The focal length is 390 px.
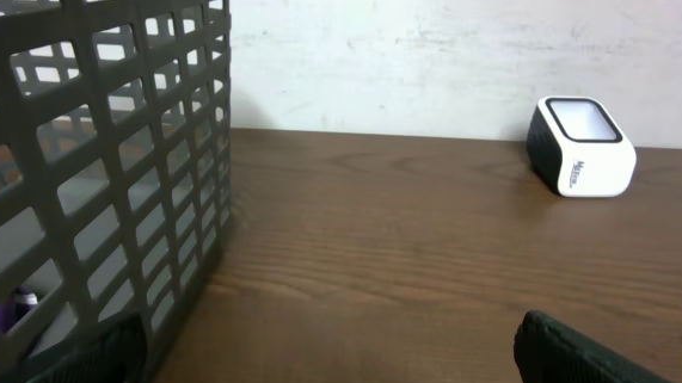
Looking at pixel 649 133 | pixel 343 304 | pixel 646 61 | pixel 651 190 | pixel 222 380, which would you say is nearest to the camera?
pixel 222 380

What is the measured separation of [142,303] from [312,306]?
138 millimetres

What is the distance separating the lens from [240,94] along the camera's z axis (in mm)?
563

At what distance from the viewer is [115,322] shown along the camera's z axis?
3.22 inches

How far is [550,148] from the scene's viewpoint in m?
0.47

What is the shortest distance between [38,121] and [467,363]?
0.925 ft

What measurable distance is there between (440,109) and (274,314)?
1.295ft

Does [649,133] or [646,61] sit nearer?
[646,61]

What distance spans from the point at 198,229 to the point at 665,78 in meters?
0.64

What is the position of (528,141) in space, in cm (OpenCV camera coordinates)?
(25.6, -6.8, 53.6)

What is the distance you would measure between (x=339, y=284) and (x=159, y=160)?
191 millimetres

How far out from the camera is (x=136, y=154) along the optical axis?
0.19 meters

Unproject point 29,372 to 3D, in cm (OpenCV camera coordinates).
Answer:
(-5.1, 3.0, 6.1)

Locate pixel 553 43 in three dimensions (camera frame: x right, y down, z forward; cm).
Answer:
(28.2, -19.7, 52.1)

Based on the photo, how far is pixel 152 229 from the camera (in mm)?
215

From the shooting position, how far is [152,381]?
255mm

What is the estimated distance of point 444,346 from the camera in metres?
0.29

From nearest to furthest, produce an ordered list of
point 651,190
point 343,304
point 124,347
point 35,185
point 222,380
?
point 124,347 < point 35,185 < point 222,380 < point 343,304 < point 651,190

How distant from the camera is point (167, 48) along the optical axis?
19.0cm

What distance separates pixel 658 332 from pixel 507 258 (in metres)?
0.12

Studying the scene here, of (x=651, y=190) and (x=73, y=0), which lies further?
(x=651, y=190)

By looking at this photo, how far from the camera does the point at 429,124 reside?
0.58 m
